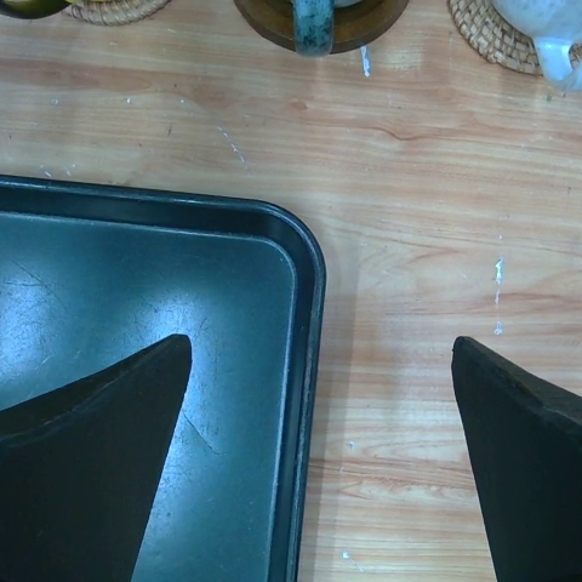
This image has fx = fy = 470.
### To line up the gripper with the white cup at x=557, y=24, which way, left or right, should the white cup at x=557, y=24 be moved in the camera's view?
Left.

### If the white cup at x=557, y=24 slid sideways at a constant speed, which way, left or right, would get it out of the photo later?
Left.

